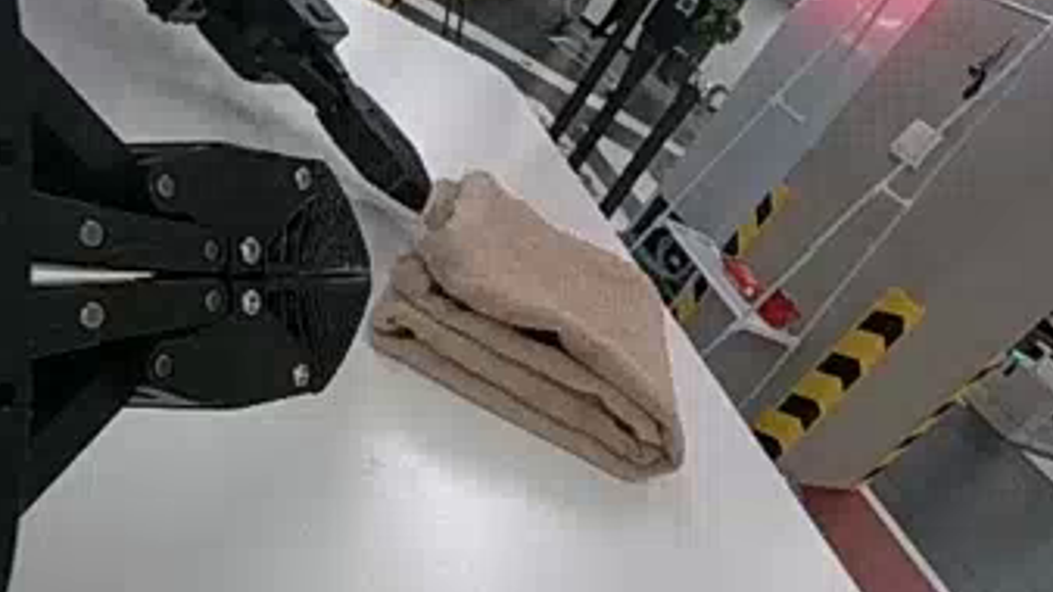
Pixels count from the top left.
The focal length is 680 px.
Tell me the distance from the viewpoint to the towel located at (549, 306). approximately 0.367m
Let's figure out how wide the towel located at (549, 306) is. approximately 0.165m
